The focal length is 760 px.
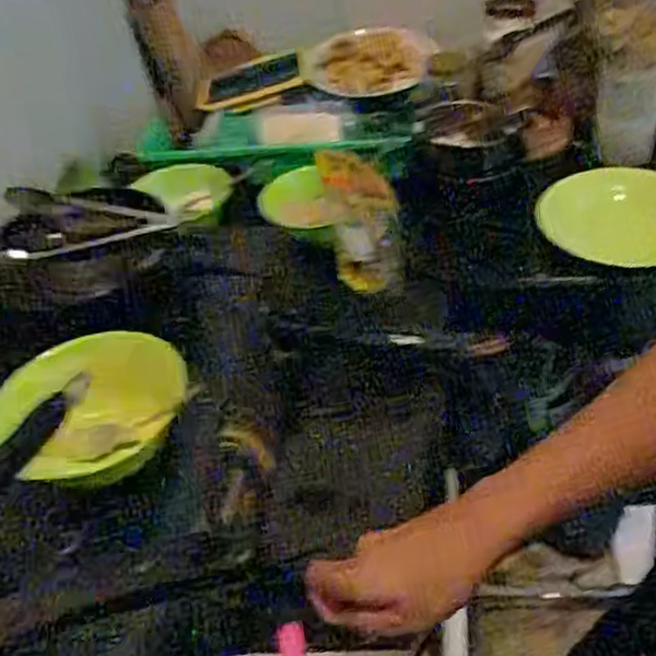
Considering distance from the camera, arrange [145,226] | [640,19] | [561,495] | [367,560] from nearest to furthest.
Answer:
[561,495] < [367,560] < [145,226] < [640,19]

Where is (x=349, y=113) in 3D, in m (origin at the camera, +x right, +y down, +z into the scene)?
(0.034, -0.332, 1.148)

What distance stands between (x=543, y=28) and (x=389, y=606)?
86.0cm

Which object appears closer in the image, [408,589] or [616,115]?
[408,589]

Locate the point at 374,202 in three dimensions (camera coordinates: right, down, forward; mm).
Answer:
(64, -170, 1011)

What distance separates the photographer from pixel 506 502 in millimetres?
521

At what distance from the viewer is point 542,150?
107.1cm

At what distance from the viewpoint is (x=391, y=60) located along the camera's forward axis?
3.887 ft

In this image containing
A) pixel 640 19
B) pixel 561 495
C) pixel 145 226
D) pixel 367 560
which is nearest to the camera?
pixel 561 495

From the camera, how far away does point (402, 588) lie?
0.539m

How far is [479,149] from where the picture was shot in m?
1.028

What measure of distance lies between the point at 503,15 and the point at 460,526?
868mm

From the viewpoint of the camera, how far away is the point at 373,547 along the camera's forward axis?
561mm

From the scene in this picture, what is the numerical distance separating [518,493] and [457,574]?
69 mm

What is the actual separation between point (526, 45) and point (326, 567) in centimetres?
81.9

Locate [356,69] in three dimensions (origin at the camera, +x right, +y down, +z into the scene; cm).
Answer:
(4.8, -41.9, 120.0)

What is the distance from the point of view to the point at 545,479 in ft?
1.678

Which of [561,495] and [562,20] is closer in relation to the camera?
[561,495]

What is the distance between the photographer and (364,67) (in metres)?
1.188

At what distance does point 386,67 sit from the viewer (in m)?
1.171

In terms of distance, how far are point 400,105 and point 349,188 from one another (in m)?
0.192

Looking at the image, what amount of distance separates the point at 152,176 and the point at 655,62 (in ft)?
2.401

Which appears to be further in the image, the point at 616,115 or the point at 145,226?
the point at 616,115
